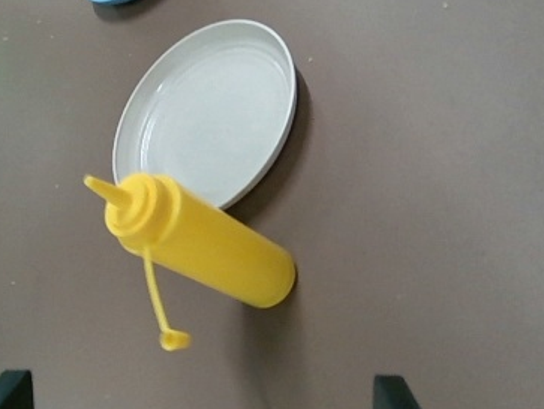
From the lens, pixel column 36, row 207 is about 24.4 inches away.
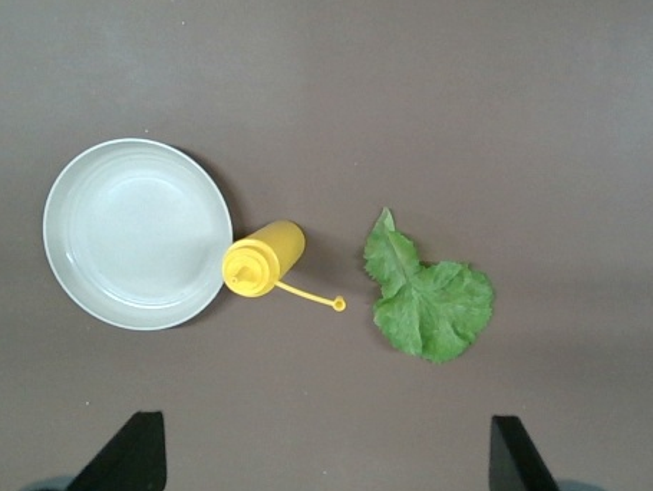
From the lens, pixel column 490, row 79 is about 21.1 inches away.
